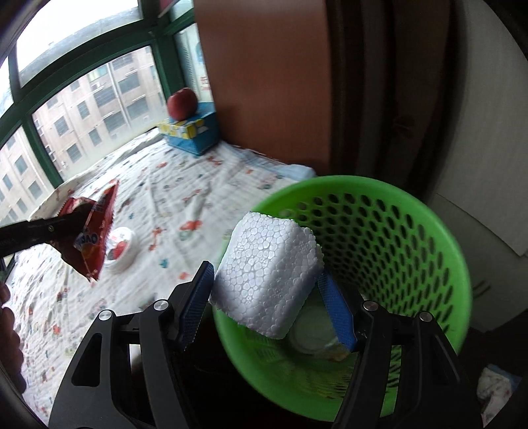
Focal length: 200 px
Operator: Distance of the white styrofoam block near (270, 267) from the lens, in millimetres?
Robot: 98 millimetres
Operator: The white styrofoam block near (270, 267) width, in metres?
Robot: 0.052 metres
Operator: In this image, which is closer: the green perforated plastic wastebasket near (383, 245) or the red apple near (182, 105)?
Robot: The green perforated plastic wastebasket
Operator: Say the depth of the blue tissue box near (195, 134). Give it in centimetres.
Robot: 42.9 centimetres
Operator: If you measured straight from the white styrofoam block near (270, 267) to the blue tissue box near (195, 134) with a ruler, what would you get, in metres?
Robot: 0.426 metres
